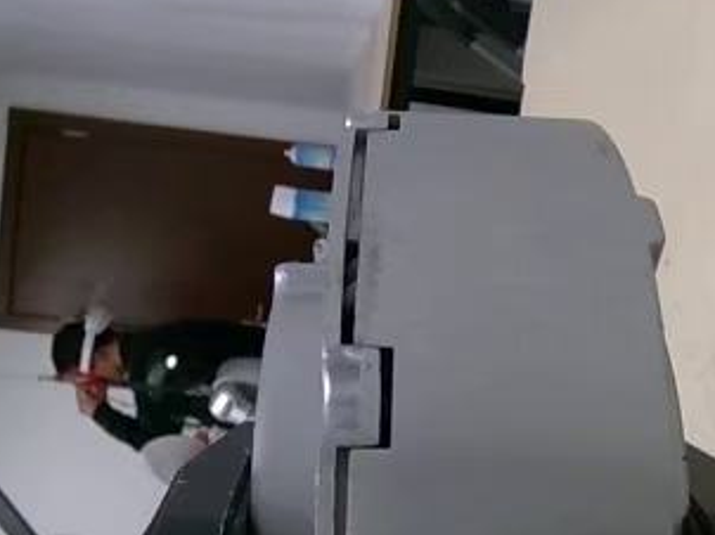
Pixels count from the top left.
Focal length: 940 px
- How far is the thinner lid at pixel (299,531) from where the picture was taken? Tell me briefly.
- Measured from the camera, the thinner lid at pixel (299,531) is 2.9 in away.
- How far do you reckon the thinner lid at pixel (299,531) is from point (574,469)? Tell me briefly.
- Measured point to point, the thinner lid at pixel (299,531) and point (574,469) are 0.9 in apart.
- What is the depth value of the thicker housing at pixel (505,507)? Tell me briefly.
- The camera is separated from the thicker housing at pixel (505,507) by 2.6 in.
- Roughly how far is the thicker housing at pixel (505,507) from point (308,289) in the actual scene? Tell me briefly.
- As the crow flies, the thicker housing at pixel (505,507) to point (308,289) is 1.1 in.
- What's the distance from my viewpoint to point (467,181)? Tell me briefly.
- The depth of point (467,181) is 3.3 in.
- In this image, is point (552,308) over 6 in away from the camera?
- nope
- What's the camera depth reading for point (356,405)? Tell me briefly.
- The camera is separated from point (356,405) by 2.6 in.
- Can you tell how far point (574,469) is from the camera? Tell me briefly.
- From the lens, point (574,469) is about 2.6 in away.
